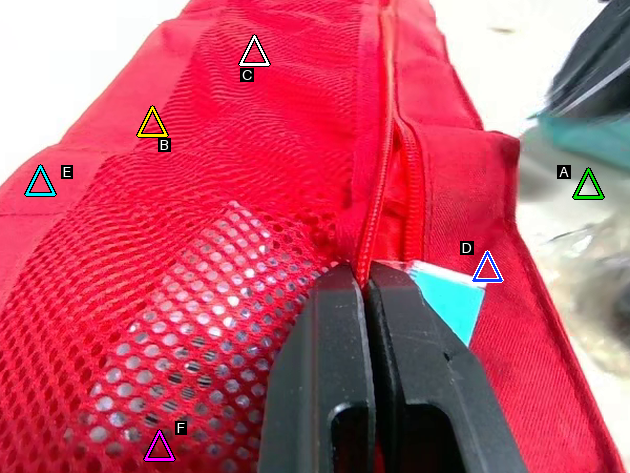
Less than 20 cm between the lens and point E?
yes

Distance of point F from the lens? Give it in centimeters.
7.4 cm

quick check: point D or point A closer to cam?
point D

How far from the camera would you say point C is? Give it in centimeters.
16.3 cm

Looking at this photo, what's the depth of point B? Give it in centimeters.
14.4 cm

